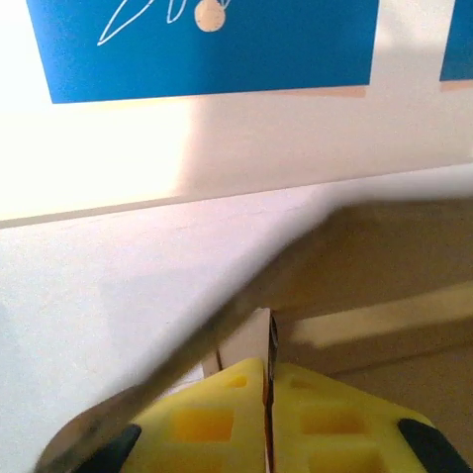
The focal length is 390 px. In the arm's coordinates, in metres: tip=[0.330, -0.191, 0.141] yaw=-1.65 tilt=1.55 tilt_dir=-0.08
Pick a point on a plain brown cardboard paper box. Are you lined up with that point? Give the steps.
Plain brown cardboard paper box: at (428, 306)
Where the gripper would land if lowered vertically: below the image
Error right in the image ≈ 0.097 m
Error up in the image ≈ 0.120 m
Image right, in the arm's axes = (cos(yaw), sin(yaw)) = (cos(-1.65), sin(-1.65)) = (-0.079, -0.997)
Image up, in the arm's axes = (-sin(yaw), cos(yaw)) = (0.997, -0.079)
Move = error right × image right + error up × image up = 0.097 × (-0.079, -0.997) + 0.120 × (0.997, -0.079) = (0.112, -0.106) m
Target = tip + move = (0.330, -0.191) + (0.112, -0.106) = (0.442, -0.297) m
Distance to move = √(0.112² + (-0.106)²) = 0.154 m
Lined up (within 0.02 m)? 0.154 ≥ 0.02, so no
